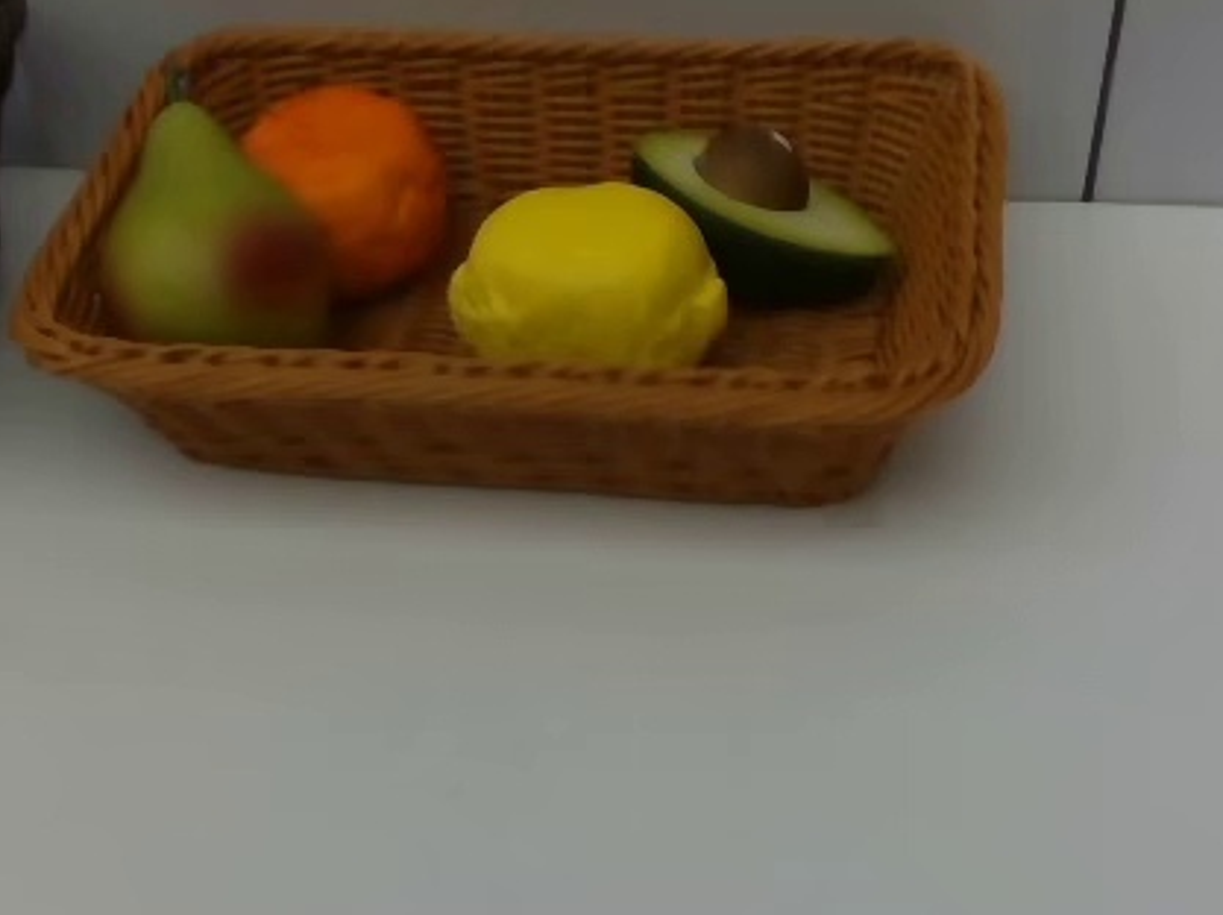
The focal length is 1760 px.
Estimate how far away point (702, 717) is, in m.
0.497
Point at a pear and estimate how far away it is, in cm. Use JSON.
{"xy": [192, 230], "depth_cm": 53.5}
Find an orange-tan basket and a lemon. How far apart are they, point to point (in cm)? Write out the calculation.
Orange-tan basket: at (532, 438), depth ~ 53.4 cm
Lemon: at (588, 274), depth ~ 53.1 cm
Offset across the image ~ 5.1 cm
Depth offset = 53.4 - 53.1 = 0.3 cm
Total distance = sqrt(offset across the image**2 + depth offset**2) = sqrt(5.1**2 + 0.3**2) = 5.1 cm
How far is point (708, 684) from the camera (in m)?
0.506
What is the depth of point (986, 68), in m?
0.632
